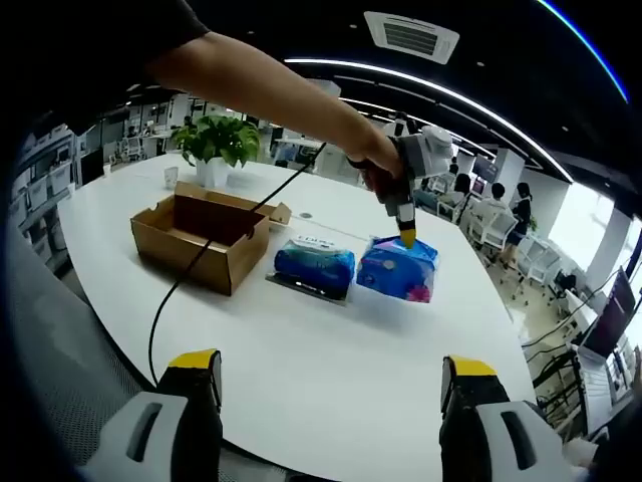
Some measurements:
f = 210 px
Question: Which has the larger depth value, the table located at 331,352 or the plant located at 214,143?
(a) the plant (b) the table
Answer: a

Question: Check if pixel 213,115 is closer to camera than pixel 294,156.
(a) Yes (b) No
Answer: a

Question: does the camera sit more than 80 cm from pixel 242,205
(a) Yes (b) No
Answer: b

